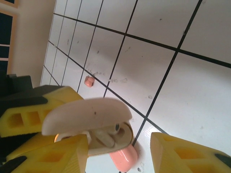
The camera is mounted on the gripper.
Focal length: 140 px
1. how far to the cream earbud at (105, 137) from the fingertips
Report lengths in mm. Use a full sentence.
The Euclidean distance from the gripper fingertips to the cream earbud at (105, 137) is 9 mm.
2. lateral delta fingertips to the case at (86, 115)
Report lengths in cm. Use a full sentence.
The side-to-side move that centers the gripper on the case at (86, 115) is 1.7 cm to the left.
